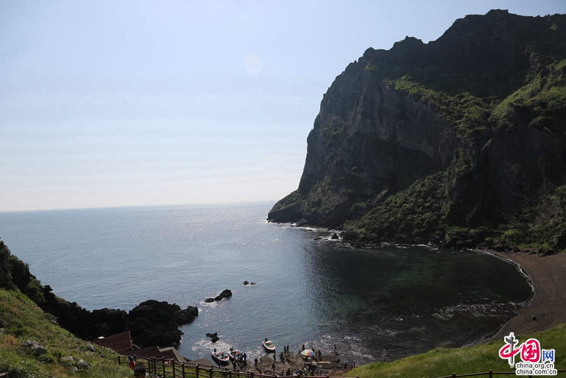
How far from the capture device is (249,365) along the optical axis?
40281 millimetres

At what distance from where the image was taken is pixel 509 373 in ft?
59.1

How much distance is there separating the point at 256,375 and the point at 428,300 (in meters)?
43.9

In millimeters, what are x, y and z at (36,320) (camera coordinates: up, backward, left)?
(-10102, -24984, 18969)

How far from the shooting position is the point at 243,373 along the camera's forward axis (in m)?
19.6

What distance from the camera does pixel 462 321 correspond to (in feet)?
149

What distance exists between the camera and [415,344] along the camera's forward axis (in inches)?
1596

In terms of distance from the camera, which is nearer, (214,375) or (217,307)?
(214,375)

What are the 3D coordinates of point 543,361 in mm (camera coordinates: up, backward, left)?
(-8636, -16281, -13088)

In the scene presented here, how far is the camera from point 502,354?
2006 cm

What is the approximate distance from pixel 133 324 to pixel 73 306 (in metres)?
8.89

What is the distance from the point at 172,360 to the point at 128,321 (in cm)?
3794

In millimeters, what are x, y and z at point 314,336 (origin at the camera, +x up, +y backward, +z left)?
(-21184, -46781, -4491)

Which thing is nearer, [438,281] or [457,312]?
[457,312]

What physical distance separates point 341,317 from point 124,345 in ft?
103

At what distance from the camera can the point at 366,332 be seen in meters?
45.8

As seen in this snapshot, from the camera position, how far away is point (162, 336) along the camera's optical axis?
48.1m

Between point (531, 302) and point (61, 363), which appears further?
point (531, 302)

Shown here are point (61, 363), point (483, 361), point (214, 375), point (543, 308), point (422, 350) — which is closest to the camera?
point (61, 363)

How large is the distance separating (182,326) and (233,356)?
16.8m

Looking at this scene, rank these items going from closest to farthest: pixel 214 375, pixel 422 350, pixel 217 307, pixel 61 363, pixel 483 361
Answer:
pixel 61 363, pixel 483 361, pixel 214 375, pixel 422 350, pixel 217 307

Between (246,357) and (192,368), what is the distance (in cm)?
1348

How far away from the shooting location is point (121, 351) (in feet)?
124
